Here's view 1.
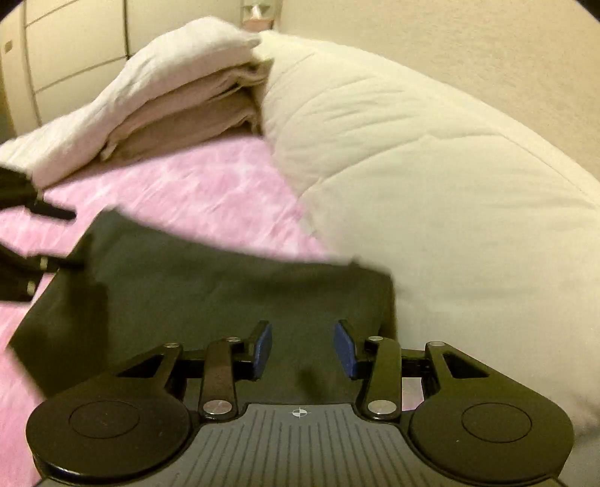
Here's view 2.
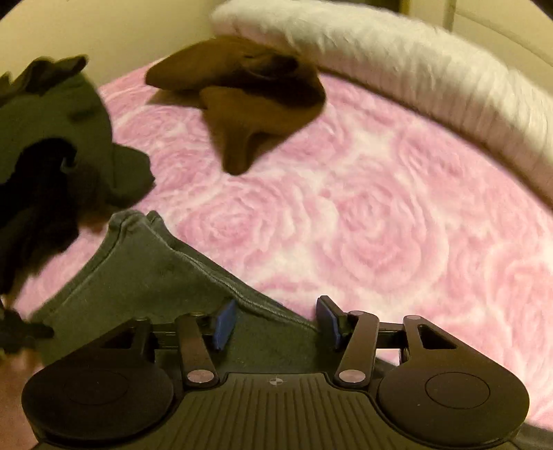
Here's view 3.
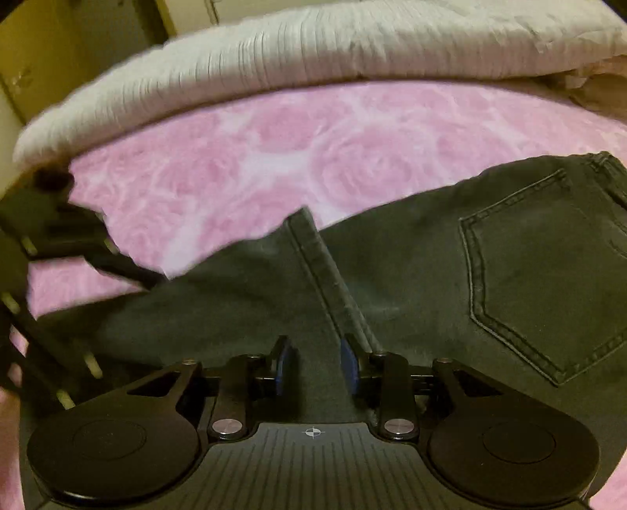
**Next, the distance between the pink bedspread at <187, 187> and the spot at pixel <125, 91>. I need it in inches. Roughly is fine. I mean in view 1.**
13 inches.

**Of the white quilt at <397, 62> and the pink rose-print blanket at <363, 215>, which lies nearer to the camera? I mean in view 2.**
The pink rose-print blanket.

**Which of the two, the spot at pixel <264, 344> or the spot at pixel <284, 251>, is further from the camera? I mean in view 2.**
The spot at pixel <284, 251>.

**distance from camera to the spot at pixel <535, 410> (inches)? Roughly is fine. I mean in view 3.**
2 inches.

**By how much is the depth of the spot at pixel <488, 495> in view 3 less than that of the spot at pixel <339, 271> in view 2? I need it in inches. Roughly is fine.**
5 inches.

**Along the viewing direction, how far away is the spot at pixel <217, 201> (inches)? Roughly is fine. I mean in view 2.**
8 inches.

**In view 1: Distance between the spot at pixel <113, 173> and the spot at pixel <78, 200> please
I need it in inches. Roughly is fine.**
5 inches.

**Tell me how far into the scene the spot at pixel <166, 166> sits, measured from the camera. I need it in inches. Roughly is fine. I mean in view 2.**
9 inches.

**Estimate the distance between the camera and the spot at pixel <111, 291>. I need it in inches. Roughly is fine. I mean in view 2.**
5 inches.

